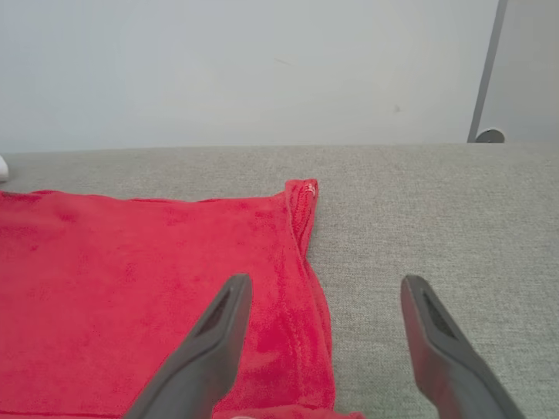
**Question:** Distance from the red hem at pixel (300, 313) to the spot at pixel (313, 336) in m? Format: JSON
**Answer:** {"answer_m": 0.014}

**Question:** Distance from the spot at pixel (287, 319) to the spot at pixel (399, 2) in m? Format: JSON
**Answer:** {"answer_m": 0.397}

**Question:** Distance from the spot at pixel (500, 239) to the spot at pixel (89, 382) in m? Format: JSON
**Answer:** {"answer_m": 0.219}

**Question:** Distance from the spot at pixel (427, 72) to the spot at pixel (0, 132) in m? Format: JSON
**Answer:** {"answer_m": 0.605}

**Question:** Can you tell how far the red hem at pixel (300, 313) is from the camera in m? Format: JSON
**Answer:** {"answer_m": 0.170}

**Question:** Depth estimate for the spot at pixel (399, 2), please. In m, please. Format: JSON
**Answer:** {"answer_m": 0.416}

**Question:** How much more distant from the viewpoint is the spot at pixel (0, 132) than the spot at pixel (287, 319) in m? Format: JSON
**Answer:** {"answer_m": 0.420}

**Question:** What's the depth of the spot at pixel (500, 239) in this frame in m? Format: JSON
**Answer:** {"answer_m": 0.211}

